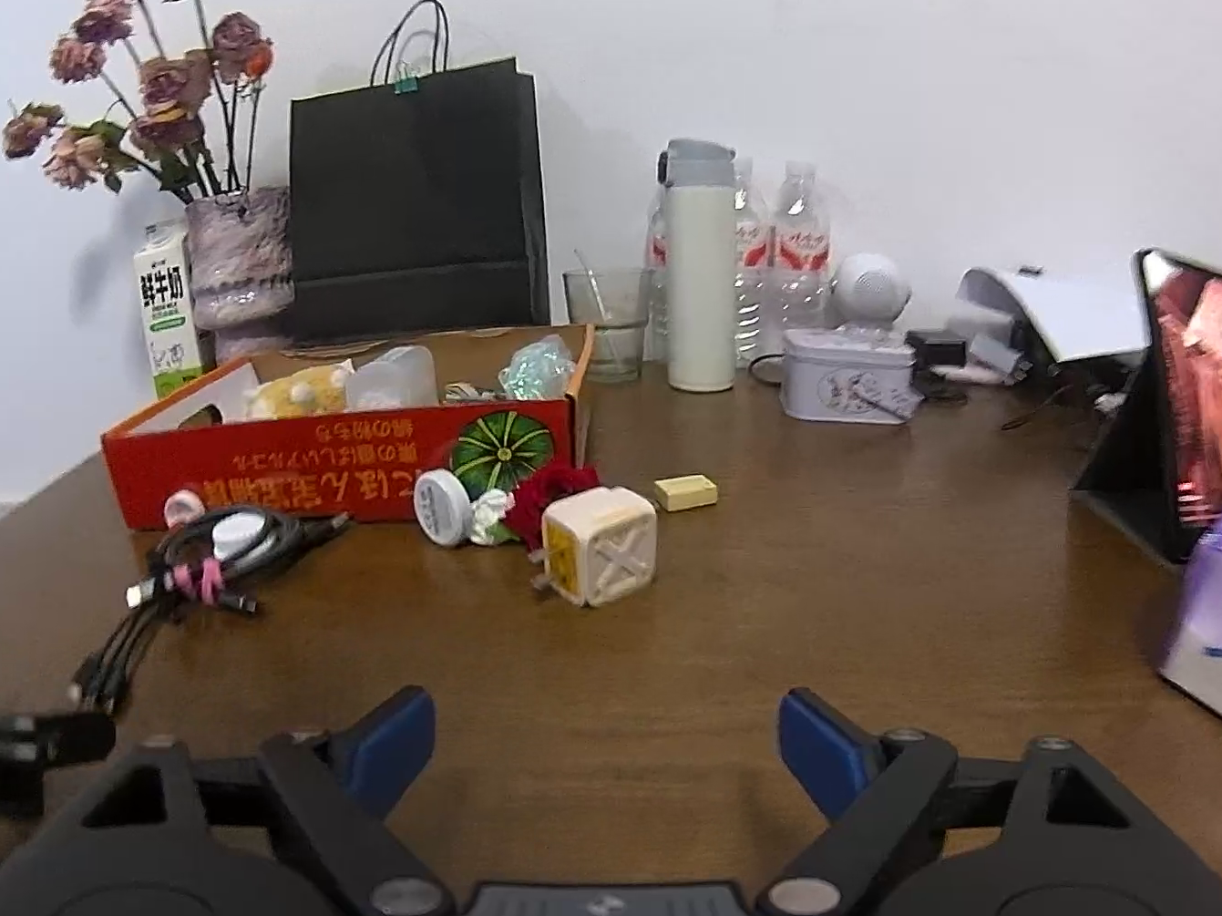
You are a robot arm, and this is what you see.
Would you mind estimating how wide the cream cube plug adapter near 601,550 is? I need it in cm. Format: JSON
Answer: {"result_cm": 5.0}
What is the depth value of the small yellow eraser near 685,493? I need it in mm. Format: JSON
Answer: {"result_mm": 373}
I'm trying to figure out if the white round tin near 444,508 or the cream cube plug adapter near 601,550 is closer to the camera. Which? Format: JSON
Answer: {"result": "cream cube plug adapter"}
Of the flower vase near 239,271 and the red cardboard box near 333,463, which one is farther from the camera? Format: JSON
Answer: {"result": "flower vase"}
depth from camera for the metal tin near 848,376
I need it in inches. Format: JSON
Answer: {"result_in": 19.7}
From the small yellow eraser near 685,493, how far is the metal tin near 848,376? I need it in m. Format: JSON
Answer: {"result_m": 0.219}
